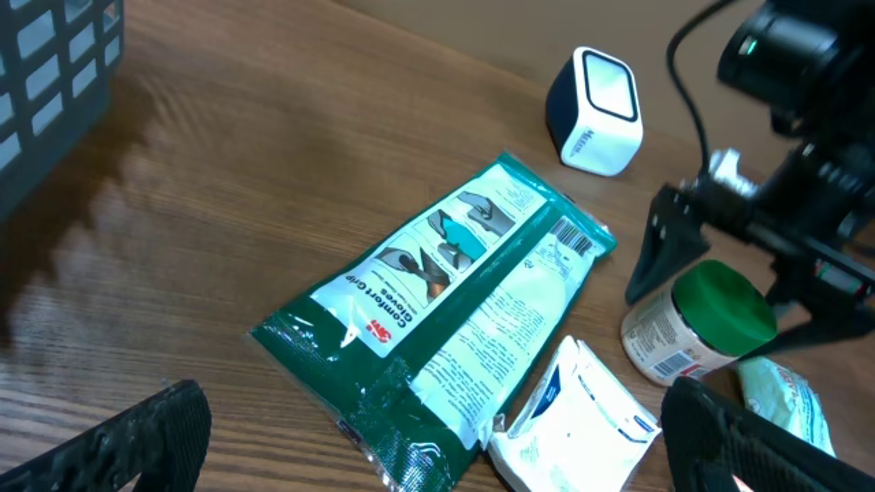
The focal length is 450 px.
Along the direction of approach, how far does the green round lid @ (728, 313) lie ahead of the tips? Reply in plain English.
0.173 metres ahead.
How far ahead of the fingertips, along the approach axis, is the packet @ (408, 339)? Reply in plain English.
Around 0.148 metres to go.
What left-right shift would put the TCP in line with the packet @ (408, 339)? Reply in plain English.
That's 0.018 metres left.
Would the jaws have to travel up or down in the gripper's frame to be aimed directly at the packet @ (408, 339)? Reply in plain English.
Go down.
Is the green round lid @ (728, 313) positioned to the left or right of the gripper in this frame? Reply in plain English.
Right for the green round lid @ (728, 313).
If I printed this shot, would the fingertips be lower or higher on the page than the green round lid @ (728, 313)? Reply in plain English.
In the shot, the fingertips appear lower than the green round lid @ (728, 313).
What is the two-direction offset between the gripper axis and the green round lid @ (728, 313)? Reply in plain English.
Shift 0.193 metres right and 0.096 metres down.
